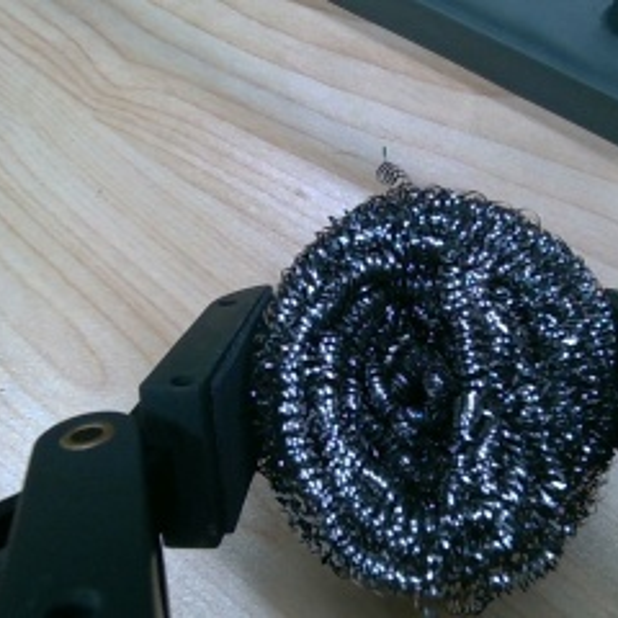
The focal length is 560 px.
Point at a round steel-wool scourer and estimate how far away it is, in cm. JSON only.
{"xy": [439, 392], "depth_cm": 8.2}
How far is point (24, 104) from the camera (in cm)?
14.5
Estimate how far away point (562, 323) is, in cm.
8.3
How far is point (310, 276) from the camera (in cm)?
8.4
